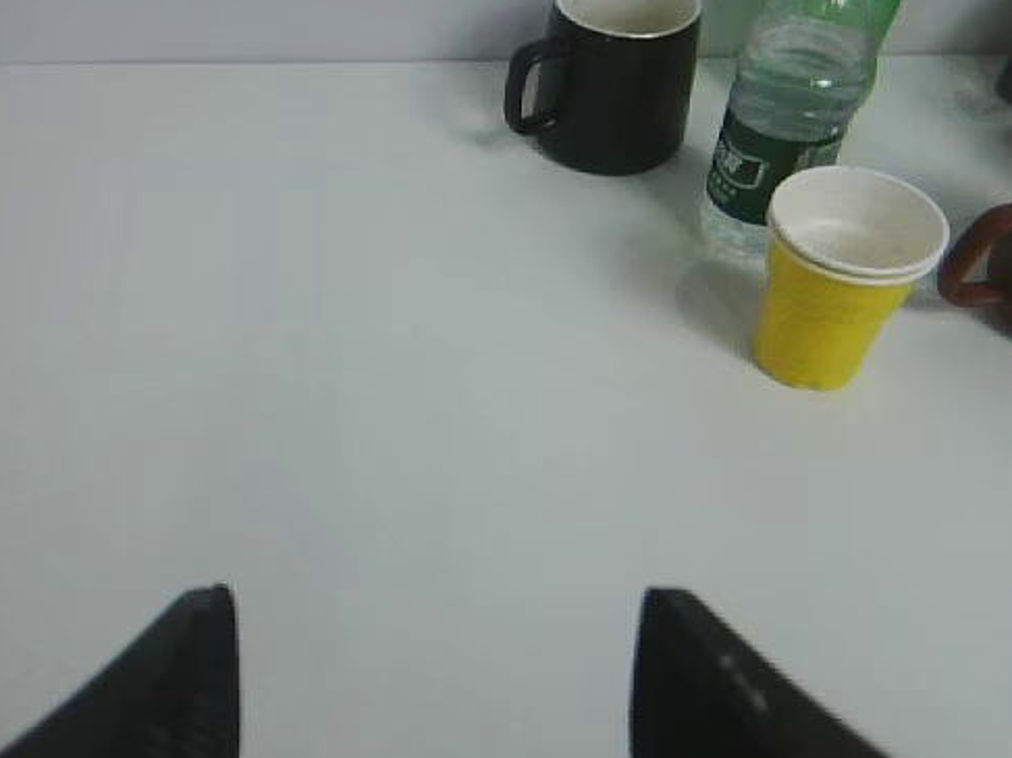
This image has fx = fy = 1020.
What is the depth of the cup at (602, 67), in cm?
57.9
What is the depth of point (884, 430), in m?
0.461
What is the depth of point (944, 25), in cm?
68.0
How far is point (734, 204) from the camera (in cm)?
52.5
